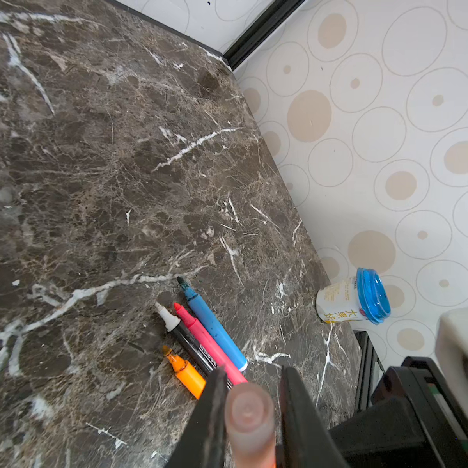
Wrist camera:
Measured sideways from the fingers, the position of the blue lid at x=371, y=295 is 0.201 m right.
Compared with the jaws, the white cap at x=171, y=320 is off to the left.
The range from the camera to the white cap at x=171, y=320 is 0.244 m.
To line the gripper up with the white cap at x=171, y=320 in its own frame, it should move 0.075 m left and 0.089 m down.
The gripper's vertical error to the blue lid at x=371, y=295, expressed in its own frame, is 0.198 m down.
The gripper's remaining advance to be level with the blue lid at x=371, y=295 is 0.289 m.
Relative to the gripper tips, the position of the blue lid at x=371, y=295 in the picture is higher.
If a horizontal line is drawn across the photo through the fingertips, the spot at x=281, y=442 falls below it.
